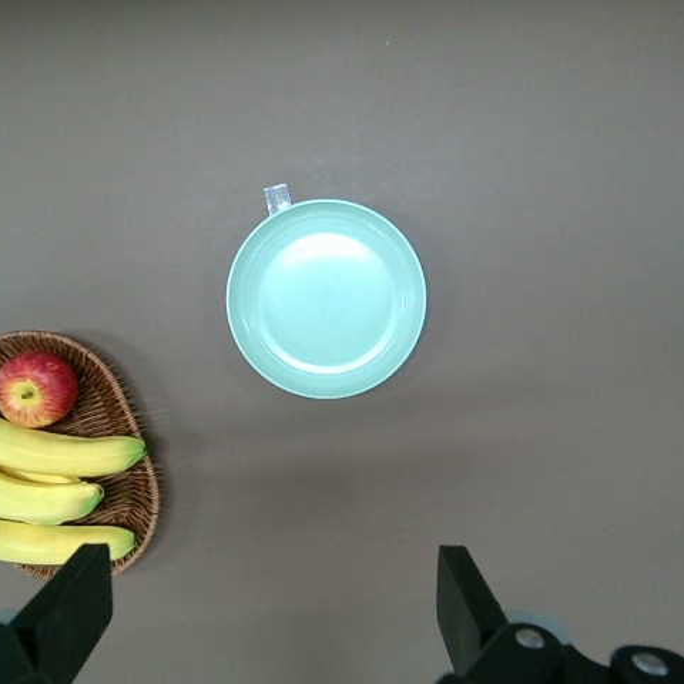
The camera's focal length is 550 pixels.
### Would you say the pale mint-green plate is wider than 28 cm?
no

